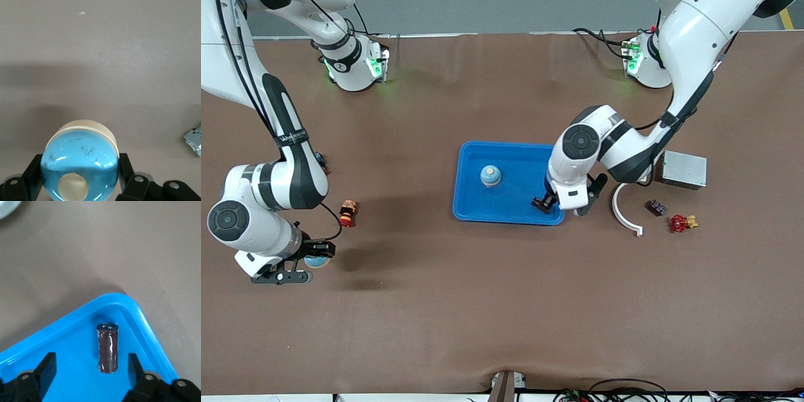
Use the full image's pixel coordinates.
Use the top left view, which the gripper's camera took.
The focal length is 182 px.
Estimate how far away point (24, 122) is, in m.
0.239
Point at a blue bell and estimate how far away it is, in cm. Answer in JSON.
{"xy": [79, 169], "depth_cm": 11.6}
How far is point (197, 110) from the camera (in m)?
0.252
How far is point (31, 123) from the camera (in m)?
0.240
